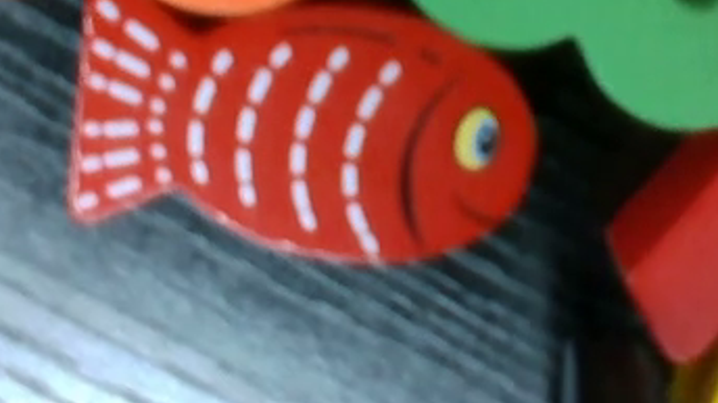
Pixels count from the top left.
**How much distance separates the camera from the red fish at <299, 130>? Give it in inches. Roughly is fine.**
4 inches.

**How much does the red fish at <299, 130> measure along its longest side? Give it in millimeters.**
41 millimeters.

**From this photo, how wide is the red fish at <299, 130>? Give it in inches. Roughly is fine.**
1 inch.

